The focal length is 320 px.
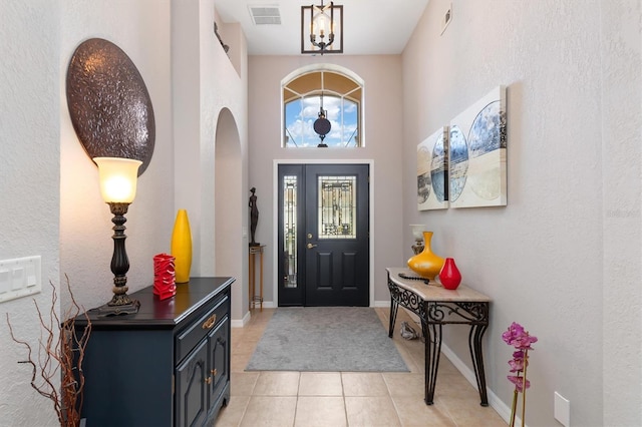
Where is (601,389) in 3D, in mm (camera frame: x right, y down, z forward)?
(1215, 763, 1396)

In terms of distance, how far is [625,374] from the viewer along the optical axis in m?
1.08

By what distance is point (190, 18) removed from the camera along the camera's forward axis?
2566 mm

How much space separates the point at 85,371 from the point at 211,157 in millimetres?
1896

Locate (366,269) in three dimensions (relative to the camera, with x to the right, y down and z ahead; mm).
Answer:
(691, 843, 4875)

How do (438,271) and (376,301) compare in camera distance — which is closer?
(438,271)

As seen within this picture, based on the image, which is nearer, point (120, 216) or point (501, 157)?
point (120, 216)

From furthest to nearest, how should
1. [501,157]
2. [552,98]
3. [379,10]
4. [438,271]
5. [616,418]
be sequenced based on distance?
[379,10]
[438,271]
[501,157]
[552,98]
[616,418]

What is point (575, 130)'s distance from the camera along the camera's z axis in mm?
1532

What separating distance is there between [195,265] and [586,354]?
251 cm

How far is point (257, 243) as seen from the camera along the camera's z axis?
4660 mm

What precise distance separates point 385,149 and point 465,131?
227 cm

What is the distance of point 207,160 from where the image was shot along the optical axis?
2756 mm

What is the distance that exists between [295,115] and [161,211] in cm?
320

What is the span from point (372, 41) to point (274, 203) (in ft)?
8.76

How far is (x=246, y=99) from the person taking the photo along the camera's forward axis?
4551 mm

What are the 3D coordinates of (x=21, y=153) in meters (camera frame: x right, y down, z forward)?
(-0.94, -0.19, 1.01)

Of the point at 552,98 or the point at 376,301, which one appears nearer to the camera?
the point at 552,98

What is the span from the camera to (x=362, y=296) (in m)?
4.85

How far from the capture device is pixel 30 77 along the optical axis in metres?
1.04

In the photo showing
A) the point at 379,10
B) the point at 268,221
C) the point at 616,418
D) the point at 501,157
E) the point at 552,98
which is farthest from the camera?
the point at 268,221

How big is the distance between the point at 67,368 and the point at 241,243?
2955 millimetres

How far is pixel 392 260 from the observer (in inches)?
190
